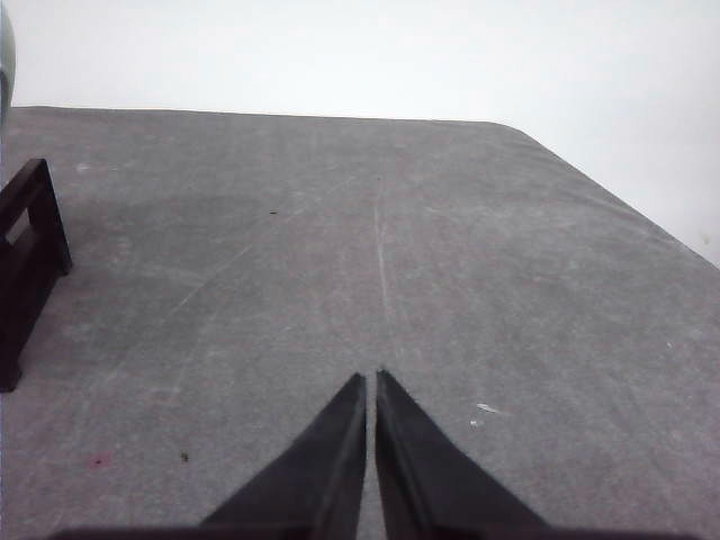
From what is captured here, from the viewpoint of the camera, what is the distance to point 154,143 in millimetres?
563

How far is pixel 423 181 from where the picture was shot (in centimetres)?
55.7

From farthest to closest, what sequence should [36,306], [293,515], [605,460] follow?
[36,306] → [605,460] → [293,515]

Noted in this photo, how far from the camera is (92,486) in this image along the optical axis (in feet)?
0.73

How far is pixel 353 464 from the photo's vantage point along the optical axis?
0.09 meters

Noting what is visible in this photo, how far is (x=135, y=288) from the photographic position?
13.49 inches

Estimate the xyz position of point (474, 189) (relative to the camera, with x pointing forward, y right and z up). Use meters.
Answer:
(0.554, 0.114, 0.086)

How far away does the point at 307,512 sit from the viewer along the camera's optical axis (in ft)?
0.24

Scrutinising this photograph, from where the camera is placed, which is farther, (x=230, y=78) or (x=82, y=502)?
(x=230, y=78)

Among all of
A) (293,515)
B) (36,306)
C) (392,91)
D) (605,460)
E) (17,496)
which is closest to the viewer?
(293,515)

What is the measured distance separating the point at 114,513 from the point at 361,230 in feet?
0.94

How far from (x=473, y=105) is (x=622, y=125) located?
0.24 meters

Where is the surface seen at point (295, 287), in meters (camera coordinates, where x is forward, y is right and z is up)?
(0.364, -0.053, -0.014)

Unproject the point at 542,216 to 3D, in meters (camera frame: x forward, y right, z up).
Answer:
(0.512, 0.174, 0.052)

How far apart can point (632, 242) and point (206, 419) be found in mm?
412

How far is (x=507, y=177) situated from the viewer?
59.6cm

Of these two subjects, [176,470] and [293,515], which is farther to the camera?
[176,470]

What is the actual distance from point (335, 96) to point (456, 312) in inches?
17.48

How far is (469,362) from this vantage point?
31.7 cm

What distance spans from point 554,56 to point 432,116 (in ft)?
0.60

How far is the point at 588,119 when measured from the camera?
76.8 centimetres

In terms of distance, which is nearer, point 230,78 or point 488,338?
point 488,338

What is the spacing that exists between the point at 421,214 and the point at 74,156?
0.35 metres
